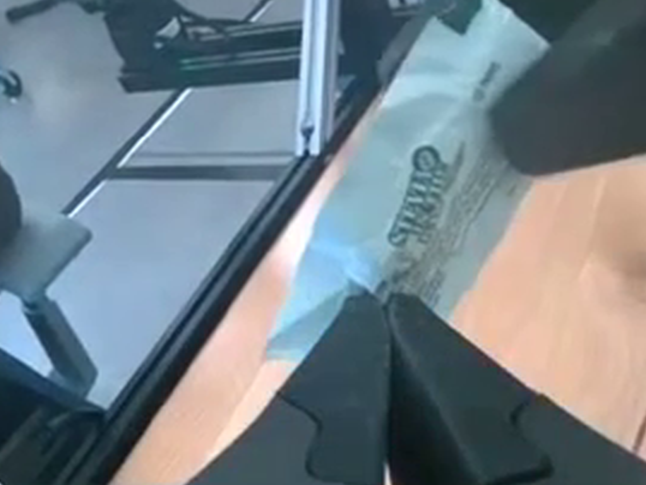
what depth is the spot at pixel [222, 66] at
Roughly 712 mm from the viewpoint.
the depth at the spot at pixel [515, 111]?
The spot at pixel [515, 111] sits about 106 mm away.
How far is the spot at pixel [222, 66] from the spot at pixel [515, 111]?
Around 635 mm.
